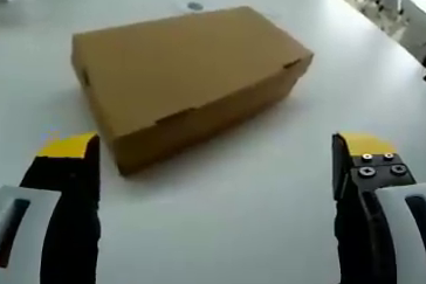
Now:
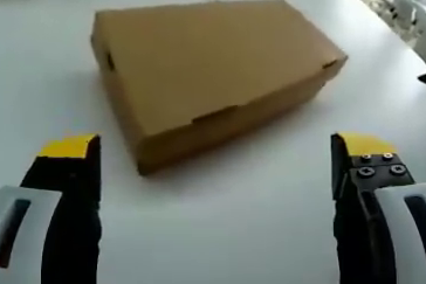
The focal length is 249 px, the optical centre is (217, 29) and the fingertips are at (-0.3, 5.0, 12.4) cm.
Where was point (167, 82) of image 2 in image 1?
[135, 91]
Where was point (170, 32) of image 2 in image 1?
[139, 47]
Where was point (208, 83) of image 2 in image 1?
[173, 89]
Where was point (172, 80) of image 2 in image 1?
[140, 88]
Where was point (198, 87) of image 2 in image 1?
[163, 93]
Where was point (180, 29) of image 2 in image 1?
[148, 44]
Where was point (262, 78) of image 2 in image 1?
[227, 81]
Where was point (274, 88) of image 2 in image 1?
[234, 89]
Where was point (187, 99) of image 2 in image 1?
[153, 104]
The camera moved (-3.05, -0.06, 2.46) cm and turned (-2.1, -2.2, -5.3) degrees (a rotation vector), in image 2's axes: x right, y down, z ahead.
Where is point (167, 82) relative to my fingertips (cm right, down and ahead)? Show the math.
Same point in image 1: (135, 91)
Lens distortion: too large to triangulate
Depth ~ 20.0 cm
Right of the camera ~ -4.2 cm
Down from the camera ~ 4.4 cm
From the fingertips = (right, down, depth) - fingertips = (-4.2, 4.4, 20.0) - (-0.3, 5.0, 12.4) = (-3.9, -0.6, 7.6) cm
Between the fingers? no
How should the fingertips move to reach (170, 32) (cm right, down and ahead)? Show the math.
Same point in image 1: (139, 47)
Lens distortion: too large to triangulate
Depth ~ 25.5 cm
Right of the camera ~ -5.0 cm
Down from the camera ~ 0.3 cm
From the fingertips = (right, down, depth) - fingertips = (-5.0, 0.3, 25.5) - (-0.3, 5.0, 12.4) = (-4.7, -4.7, 13.1) cm
Between the fingers? no
